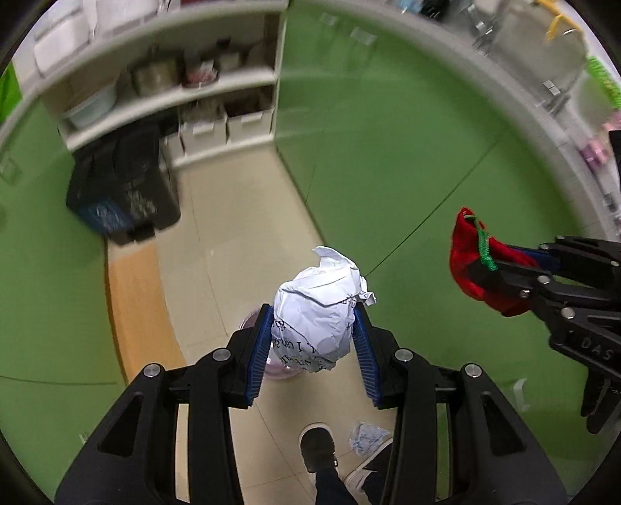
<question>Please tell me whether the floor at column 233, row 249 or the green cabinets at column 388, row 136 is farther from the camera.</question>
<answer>Probably the floor.</answer>
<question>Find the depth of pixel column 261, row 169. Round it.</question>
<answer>It's about 108cm away.</answer>
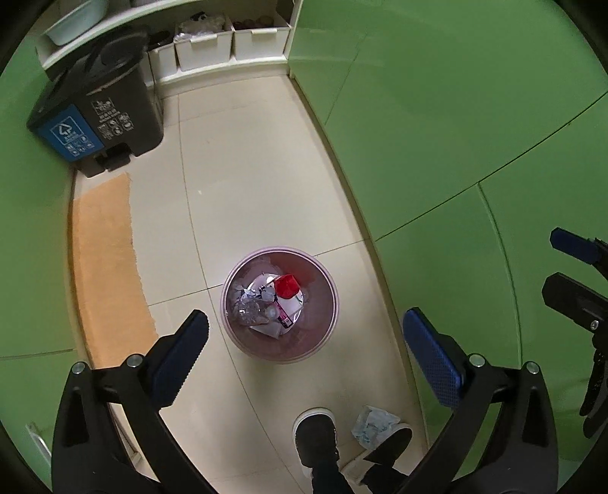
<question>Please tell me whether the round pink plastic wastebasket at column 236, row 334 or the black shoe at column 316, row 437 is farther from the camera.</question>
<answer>Probably the black shoe.</answer>
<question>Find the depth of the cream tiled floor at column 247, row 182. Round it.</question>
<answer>It's about 66cm away.</answer>
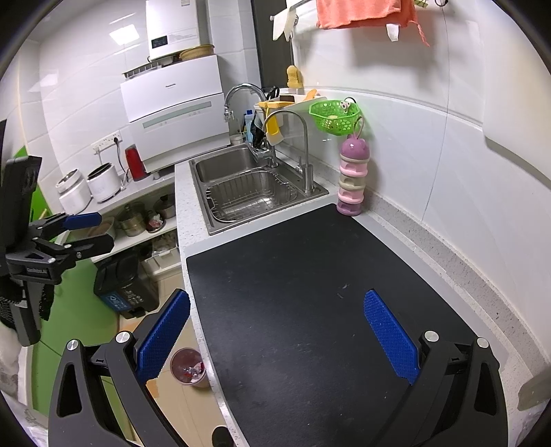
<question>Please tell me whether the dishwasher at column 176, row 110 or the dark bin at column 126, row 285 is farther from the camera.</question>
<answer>Probably the dark bin.</answer>
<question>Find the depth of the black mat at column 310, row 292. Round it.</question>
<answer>It's about 40cm away.</answer>
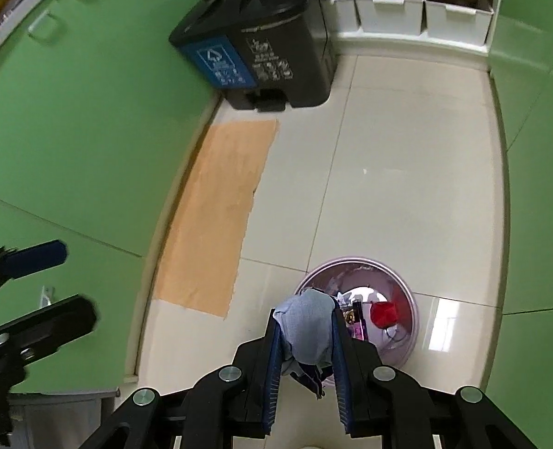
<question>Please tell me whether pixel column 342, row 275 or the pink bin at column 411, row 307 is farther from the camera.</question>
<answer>Probably pixel column 342, row 275.</answer>
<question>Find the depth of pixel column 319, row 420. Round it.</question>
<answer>It's about 53cm away.</answer>
